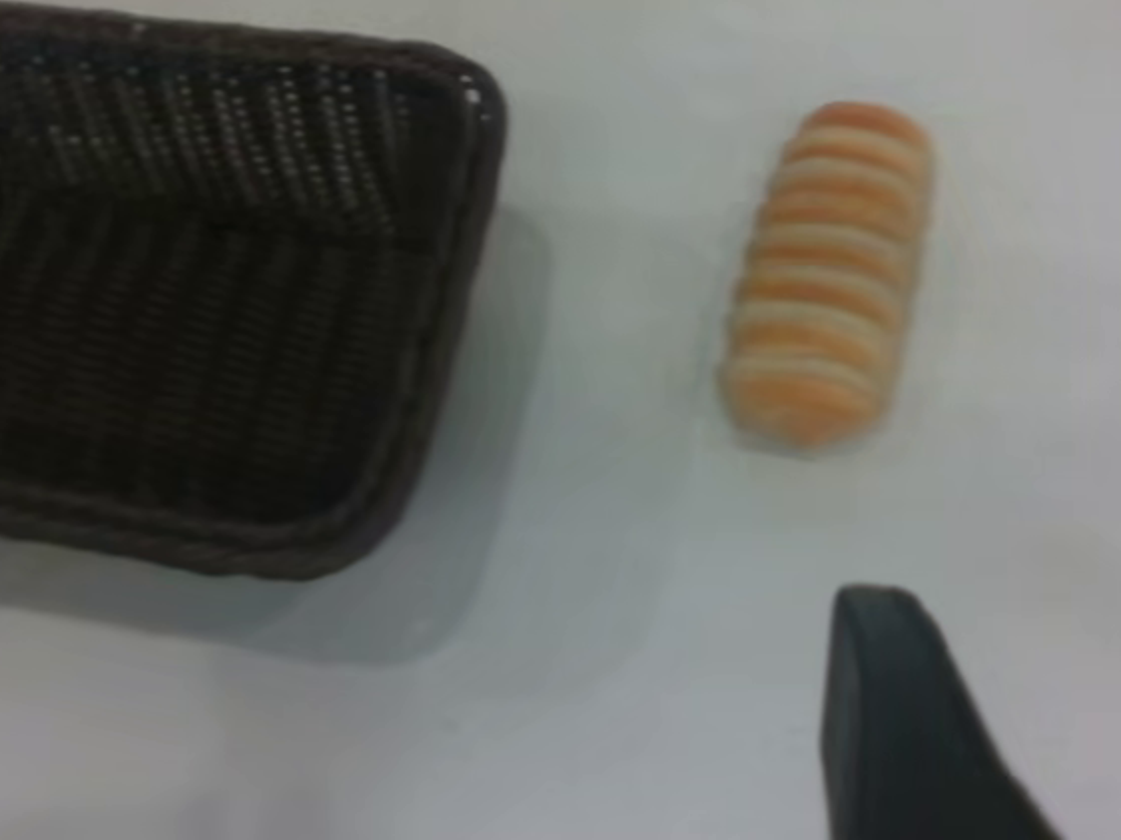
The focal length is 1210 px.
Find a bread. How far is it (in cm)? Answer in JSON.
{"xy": [824, 272], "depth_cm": 44.0}
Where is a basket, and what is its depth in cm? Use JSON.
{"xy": [477, 204], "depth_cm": 40.0}
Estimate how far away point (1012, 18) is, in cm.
54.6
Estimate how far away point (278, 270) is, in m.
0.500
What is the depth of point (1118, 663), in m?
0.400
